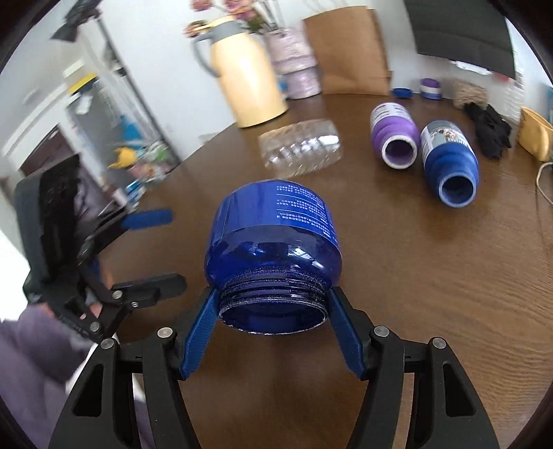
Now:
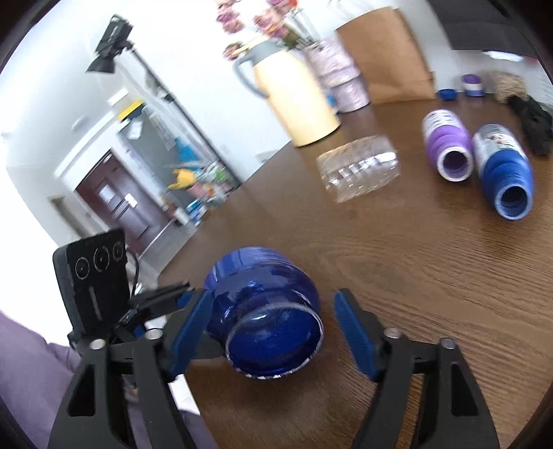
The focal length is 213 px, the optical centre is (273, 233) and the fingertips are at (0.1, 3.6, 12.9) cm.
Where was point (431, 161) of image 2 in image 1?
[376, 149]
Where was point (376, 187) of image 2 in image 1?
[317, 167]
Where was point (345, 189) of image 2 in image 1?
[284, 168]
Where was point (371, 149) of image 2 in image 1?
[314, 131]
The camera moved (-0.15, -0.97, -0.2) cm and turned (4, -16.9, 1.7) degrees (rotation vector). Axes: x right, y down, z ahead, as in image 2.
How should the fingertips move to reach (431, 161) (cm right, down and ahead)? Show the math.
Same point in image 1: (376, 149)
Lens distortion: too large to triangulate
Depth ≈ 17.8 cm
Right of the camera ≈ 17.6 cm
Down from the camera ≈ -8.0 cm
Offset = (right, down, depth) - fingertips = (17.6, -8.0, 17.8) - (0.1, 3.6, 12.9) = (17.5, -11.6, 4.9) cm
Between the fingers? no
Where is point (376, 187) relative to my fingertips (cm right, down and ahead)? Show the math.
Same point in image 1: (317, 167)
Lens distortion: too large to triangulate
Depth ≈ 22.9 cm
Right of the camera ≈ 12.4 cm
Down from the camera ≈ -5.6 cm
Offset = (right, down, depth) - fingertips = (12.4, -5.6, 22.9) - (0.1, 3.6, 12.9) = (12.3, -9.2, 10.0) cm
Between the fingers? no
